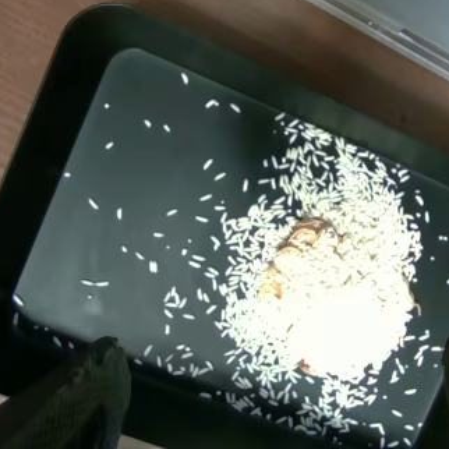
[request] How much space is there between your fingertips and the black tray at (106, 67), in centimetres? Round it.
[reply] Approx. 20 centimetres.
